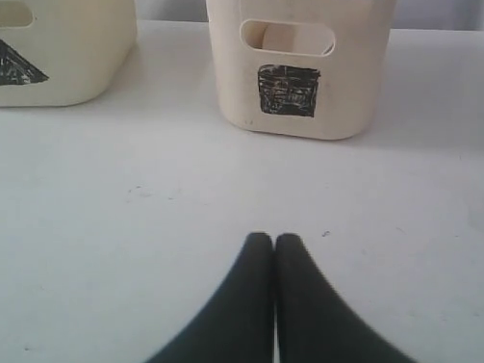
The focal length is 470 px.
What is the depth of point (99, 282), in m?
0.330
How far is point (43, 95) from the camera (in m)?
0.531
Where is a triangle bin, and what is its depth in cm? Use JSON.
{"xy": [38, 24], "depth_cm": 48.1}
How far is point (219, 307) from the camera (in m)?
0.083
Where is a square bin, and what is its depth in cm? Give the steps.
Pixel: (298, 72)
Opposite edges: (210, 22), (387, 43)
Size in the image = √((387 − 210)² + (43 − 22)²) = 178 px
Real size ≈ 15.5 cm
Distance from the camera = focal length × real size / size in the image = 470 × 15.5 / 178 = 40.9 cm
